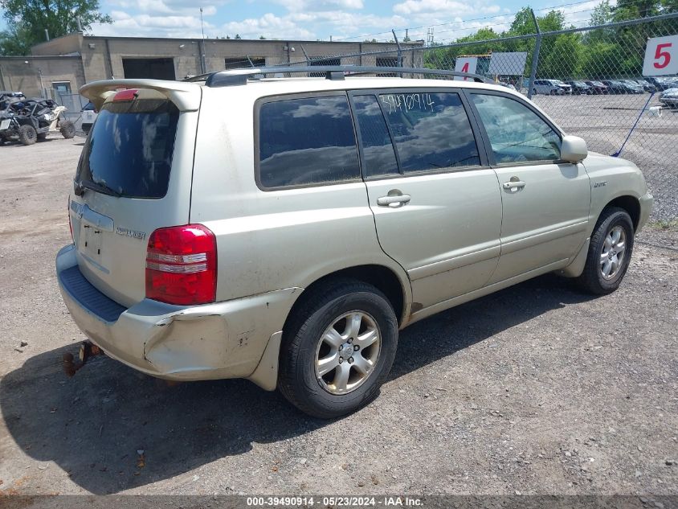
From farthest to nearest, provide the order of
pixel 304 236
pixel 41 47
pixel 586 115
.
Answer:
pixel 41 47, pixel 586 115, pixel 304 236

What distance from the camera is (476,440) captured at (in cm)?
312

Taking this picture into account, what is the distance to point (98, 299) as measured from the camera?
10.3 ft

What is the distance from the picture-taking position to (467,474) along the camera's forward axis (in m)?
2.85

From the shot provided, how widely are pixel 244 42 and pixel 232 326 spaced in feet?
138

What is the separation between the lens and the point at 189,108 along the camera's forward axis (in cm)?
276

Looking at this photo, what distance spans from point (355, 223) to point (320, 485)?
1.38 m

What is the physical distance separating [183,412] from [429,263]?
1.80 m

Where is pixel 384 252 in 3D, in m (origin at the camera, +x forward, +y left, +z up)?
(3.30, -0.27, 0.01)

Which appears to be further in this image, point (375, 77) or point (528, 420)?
point (375, 77)

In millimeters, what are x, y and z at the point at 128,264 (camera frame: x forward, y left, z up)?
(2855, 1070, -49)

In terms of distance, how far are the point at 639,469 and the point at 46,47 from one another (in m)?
56.4

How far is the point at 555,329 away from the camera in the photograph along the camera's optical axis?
449 centimetres

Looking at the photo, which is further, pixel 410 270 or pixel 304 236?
pixel 410 270

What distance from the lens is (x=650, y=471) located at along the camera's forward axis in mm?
2829

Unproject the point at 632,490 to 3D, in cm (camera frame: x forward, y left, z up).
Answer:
(271, -142, -114)

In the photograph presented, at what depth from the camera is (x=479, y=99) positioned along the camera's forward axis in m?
4.12

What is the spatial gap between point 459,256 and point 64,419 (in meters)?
2.71

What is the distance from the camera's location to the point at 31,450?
3.14 m

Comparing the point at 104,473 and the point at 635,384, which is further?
the point at 635,384

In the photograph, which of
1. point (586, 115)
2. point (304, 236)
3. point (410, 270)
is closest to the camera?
point (304, 236)

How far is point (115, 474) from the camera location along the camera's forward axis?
2.93 meters

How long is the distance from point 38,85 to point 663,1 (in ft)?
134
